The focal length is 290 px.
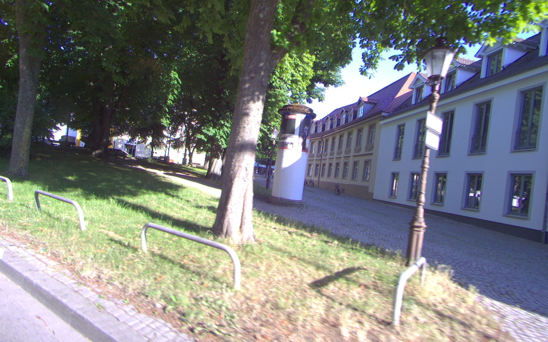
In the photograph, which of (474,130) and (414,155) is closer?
(474,130)

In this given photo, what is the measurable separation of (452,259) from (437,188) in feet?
43.2

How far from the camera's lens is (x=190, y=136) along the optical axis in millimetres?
35125

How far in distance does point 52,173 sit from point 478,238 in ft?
53.2

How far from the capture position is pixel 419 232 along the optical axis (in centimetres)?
483

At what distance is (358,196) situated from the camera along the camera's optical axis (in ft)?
93.9

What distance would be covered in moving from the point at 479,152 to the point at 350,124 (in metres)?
17.2

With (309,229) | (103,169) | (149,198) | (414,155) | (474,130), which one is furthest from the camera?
(414,155)

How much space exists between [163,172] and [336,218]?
1221cm

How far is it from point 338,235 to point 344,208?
28.1 feet

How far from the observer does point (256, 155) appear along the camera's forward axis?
15.7 ft

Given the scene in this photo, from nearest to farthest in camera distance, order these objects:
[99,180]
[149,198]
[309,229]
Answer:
1. [309,229]
2. [149,198]
3. [99,180]

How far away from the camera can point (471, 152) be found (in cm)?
1581

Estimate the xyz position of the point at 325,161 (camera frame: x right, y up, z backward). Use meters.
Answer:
(7.13, 1.22, -40.10)

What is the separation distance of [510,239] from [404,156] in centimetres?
1083

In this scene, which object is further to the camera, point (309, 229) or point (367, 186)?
point (367, 186)

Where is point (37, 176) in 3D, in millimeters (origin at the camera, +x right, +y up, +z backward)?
(-8040, -184, -9856)

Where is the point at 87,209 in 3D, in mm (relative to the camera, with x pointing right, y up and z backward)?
(-3973, -800, -6167)

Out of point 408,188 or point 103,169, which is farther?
point 408,188

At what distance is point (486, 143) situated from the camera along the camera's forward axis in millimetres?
14970

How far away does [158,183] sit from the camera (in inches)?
473

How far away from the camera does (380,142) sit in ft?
84.3

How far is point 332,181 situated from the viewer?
120 ft
